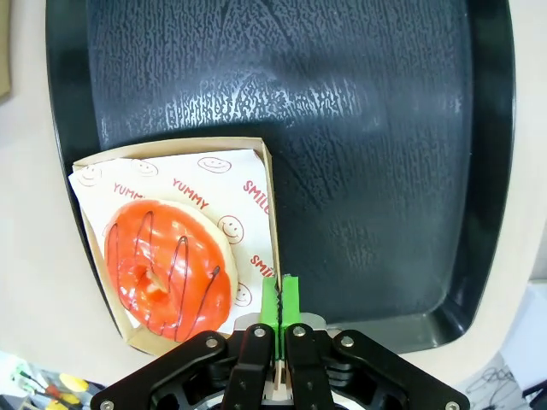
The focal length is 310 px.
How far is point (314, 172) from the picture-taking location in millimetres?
186

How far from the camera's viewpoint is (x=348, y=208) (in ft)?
0.64

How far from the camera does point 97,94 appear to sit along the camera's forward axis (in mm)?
170

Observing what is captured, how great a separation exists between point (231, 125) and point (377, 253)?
12.8 cm

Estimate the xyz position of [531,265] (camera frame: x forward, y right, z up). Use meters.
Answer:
(0.212, 0.230, -0.048)

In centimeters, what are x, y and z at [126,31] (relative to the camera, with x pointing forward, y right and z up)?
(15.4, -9.4, 11.3)

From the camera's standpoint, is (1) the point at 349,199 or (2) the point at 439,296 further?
(2) the point at 439,296

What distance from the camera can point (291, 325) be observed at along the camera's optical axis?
10.4 centimetres

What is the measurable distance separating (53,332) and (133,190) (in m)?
0.26

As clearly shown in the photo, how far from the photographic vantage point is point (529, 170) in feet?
0.59

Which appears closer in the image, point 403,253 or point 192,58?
point 192,58

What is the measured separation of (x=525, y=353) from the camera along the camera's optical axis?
1008 millimetres

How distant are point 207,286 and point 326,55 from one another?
141mm

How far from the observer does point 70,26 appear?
143mm

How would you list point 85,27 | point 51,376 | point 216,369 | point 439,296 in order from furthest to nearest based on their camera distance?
point 51,376, point 439,296, point 85,27, point 216,369

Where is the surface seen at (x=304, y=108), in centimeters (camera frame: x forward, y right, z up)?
(17.1, 1.6, 5.9)

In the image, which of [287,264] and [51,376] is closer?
[287,264]

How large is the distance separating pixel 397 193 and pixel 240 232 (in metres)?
0.10

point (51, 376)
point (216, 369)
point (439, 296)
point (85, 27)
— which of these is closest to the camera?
point (216, 369)

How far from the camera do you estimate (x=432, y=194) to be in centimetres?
18.8

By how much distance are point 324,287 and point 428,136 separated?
126 mm

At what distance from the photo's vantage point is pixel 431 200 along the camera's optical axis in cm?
19.0

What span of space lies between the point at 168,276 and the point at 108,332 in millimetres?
174
